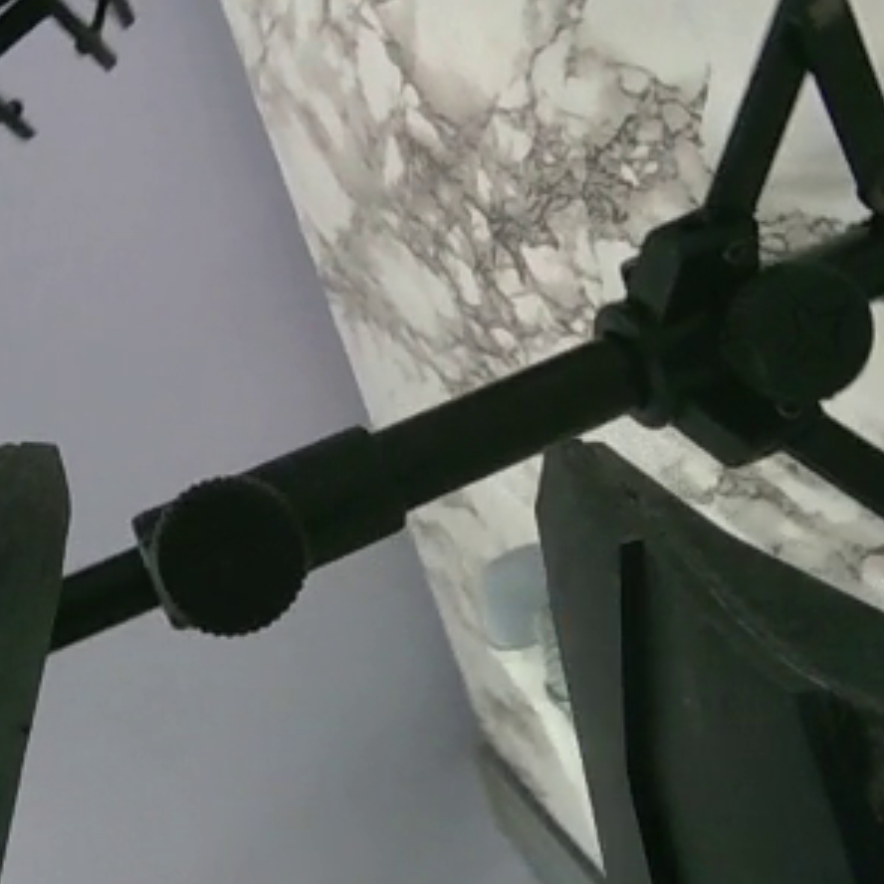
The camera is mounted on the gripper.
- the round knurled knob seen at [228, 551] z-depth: 16.3 centimetres
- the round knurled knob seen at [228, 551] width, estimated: 2.2 centimetres
